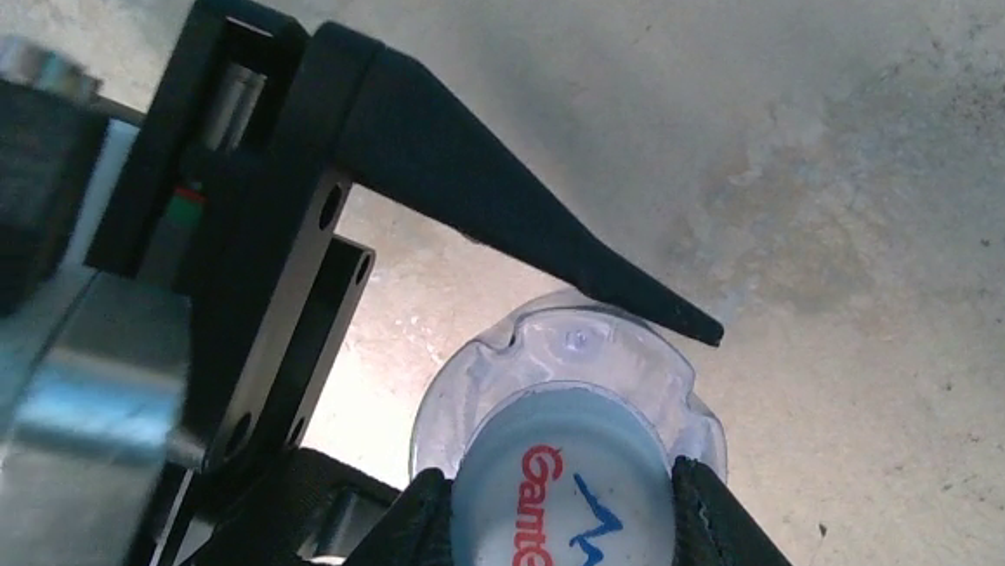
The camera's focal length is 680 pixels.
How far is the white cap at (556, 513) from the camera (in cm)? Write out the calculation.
True size ≈ 2.8 cm
Endpoints: (453, 513), (672, 513)
Size in pixels = 672 - 453 = 219 px
Distance from the camera = focal length · true size / size in pixels = 680 · 2.8 / 219 = 8.7 cm
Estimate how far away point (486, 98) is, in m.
0.33
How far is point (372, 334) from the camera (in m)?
0.33
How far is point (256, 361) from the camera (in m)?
0.10
